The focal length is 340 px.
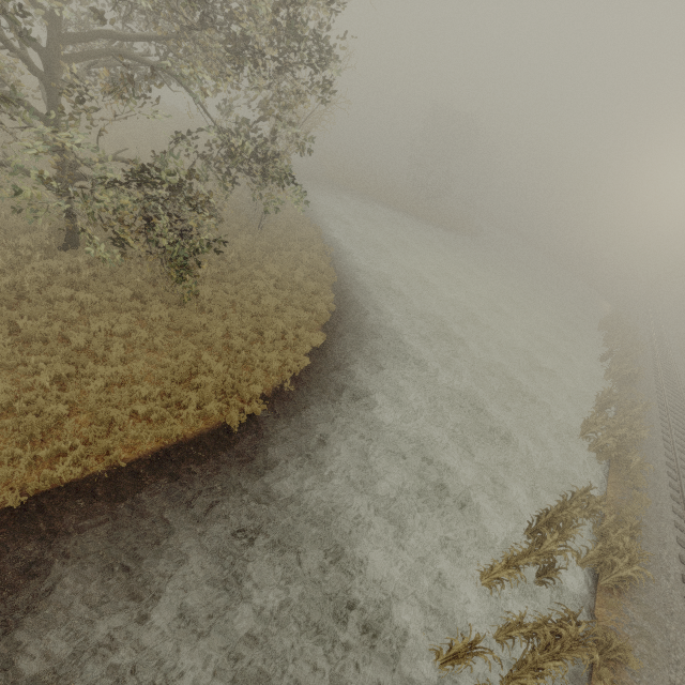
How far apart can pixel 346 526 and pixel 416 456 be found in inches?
160

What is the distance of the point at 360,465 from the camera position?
11.0m

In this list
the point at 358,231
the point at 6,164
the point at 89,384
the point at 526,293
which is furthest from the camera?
the point at 526,293

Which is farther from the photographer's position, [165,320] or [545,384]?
[545,384]

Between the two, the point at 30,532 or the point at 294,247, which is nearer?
the point at 30,532

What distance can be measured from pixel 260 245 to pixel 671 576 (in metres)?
22.0

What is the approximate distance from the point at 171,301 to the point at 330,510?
922 cm

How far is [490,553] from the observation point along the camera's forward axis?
34.4 ft

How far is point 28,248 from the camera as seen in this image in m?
12.1

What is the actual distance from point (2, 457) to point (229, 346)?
6.51 meters

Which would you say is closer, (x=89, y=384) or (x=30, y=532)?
(x=30, y=532)

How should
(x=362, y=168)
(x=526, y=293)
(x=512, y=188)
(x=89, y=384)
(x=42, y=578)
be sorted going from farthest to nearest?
(x=512, y=188) > (x=362, y=168) > (x=526, y=293) > (x=89, y=384) > (x=42, y=578)

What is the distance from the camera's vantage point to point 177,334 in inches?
472

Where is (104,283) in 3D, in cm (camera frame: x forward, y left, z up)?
(1241, 863, 215)

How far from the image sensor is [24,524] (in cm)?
666

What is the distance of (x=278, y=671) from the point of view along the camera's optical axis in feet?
21.6

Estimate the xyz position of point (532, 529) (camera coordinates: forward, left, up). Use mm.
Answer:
(11141, -6180, -6075)

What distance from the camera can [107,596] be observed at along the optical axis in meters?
6.42

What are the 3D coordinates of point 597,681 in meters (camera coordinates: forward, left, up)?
(8.37, -6.24, -8.28)
